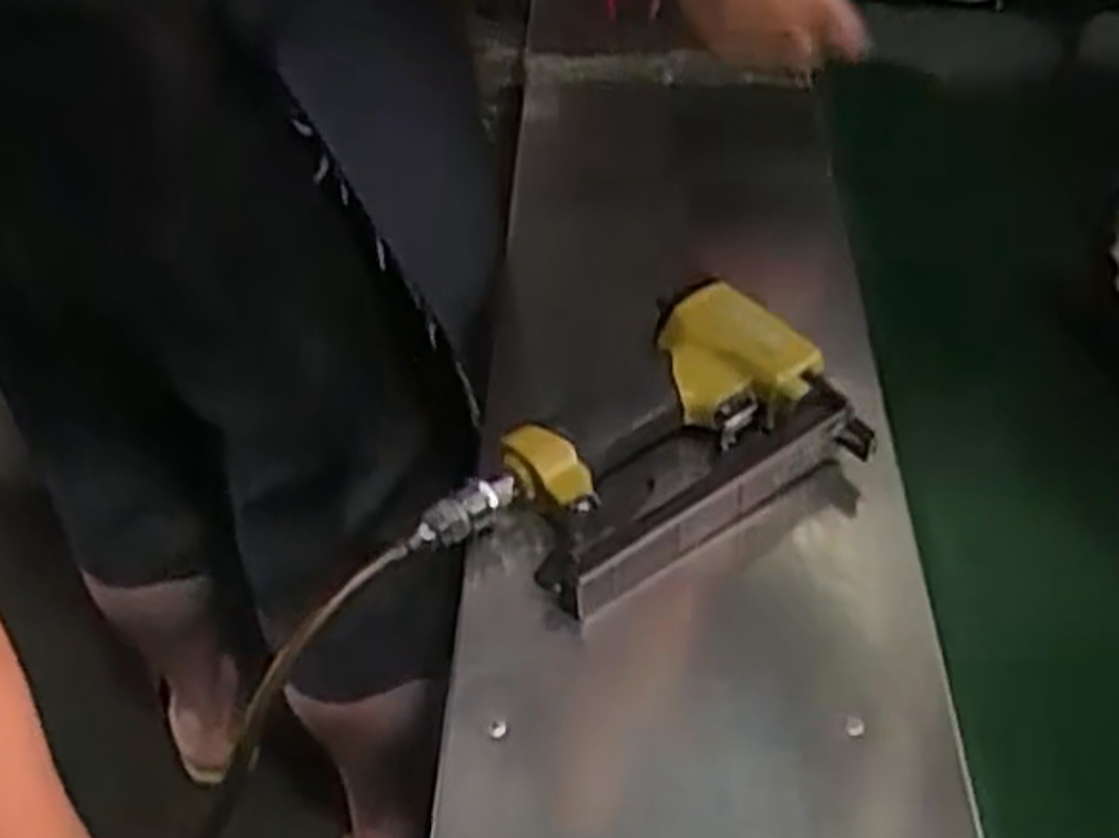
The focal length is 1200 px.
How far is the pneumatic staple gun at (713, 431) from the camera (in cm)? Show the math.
Edge pixels: (534, 578), (850, 399)
Real size ≈ 18.3 cm
Size in the image = √((850 − 534)² + (578 − 399)²) = 363 px
Distance = focal length × real size ÷ size in the image = 1200 × 18.3 ÷ 363 = 60.5 cm
